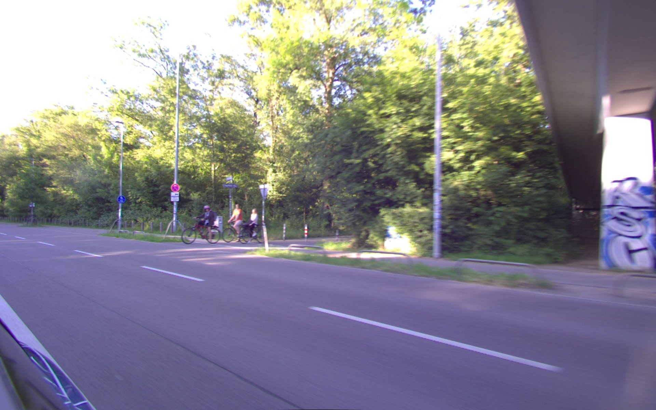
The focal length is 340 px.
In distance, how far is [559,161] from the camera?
1714cm

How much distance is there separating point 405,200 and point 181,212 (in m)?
23.8

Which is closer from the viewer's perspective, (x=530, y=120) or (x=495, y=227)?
(x=495, y=227)

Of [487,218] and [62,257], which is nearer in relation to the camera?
[62,257]

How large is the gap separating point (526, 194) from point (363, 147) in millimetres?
6625

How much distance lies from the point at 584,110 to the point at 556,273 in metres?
5.95

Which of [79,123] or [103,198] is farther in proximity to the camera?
[79,123]

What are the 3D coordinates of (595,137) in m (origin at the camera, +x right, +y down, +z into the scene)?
(10.21, -2.43, 12.78)

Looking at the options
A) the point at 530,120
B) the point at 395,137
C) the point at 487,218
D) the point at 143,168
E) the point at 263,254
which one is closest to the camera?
the point at 263,254

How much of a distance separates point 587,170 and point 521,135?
5333mm

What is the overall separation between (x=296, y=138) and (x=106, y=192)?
20817 millimetres

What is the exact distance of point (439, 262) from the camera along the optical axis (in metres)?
9.60

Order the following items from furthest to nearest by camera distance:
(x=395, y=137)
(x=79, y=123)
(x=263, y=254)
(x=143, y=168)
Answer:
(x=79, y=123)
(x=143, y=168)
(x=395, y=137)
(x=263, y=254)

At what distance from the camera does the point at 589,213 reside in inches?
1128

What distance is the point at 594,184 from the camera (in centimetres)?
2192

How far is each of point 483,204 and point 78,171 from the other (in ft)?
145

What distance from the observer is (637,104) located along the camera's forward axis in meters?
8.66

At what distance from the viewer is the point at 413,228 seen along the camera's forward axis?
11863 mm

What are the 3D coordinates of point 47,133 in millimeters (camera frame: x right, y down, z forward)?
(-38968, -9706, 48213)

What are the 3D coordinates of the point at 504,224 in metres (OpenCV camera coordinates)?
(6.01, 0.67, 11.30)

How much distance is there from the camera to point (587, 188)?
23429 mm

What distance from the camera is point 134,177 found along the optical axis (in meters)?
34.0

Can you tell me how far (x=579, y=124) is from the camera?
12.1 meters
